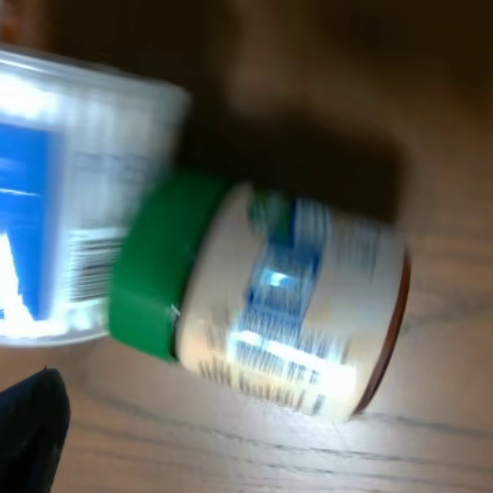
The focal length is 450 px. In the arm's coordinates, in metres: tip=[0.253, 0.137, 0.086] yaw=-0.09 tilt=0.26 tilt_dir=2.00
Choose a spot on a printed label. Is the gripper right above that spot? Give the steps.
Printed label: pixel (293, 289)
Going straight down, the gripper lands at: (297, 353)
Error right in the image ≈ -0.002 m
Error up in the image ≈ 0.017 m
Image right, in the arm's axes = (cos(yaw), sin(yaw)) = (cos(-0.09), sin(-0.09)) = (0.996, -0.090)
Image up, in the arm's axes = (-sin(yaw), cos(yaw)) = (0.090, 0.996)
Move = error right × image right + error up × image up = -0.002 × (0.996, -0.090) + 0.017 × (0.090, 0.996) = (0.000, 0.017) m
Goal = tip + move = (0.253, 0.137) + (0.000, 0.017) = (0.253, 0.154) m
Distance to move = √(0.000² + 0.017²) = 0.017 m
Lined up (within 0.02 m)? 0.017 < 0.02, so yes
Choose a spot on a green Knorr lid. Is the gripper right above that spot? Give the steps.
Green Knorr lid: pixel (177, 211)
Going straight down, the gripper lands at: (297, 353)
Error right in the image ≈ -0.036 m
Error up in the image ≈ 0.036 m
Image right, in the arm's axes = (cos(yaw), sin(yaw)) = (cos(-0.09), sin(-0.09)) = (0.996, -0.090)
Image up, in the arm's axes = (-sin(yaw), cos(yaw)) = (0.090, 0.996)
Move = error right × image right + error up × image up = -0.036 × (0.996, -0.090) + 0.036 × (0.090, 0.996) = (-0.033, 0.039) m
Goal = tip + move = (0.253, 0.137) + (-0.033, 0.039) = (0.220, 0.176) m
Distance to move = √((-0.033)² + 0.039²) = 0.051 m
Lined up (within 0.02 m)? 0.051 ≥ 0.02, so no
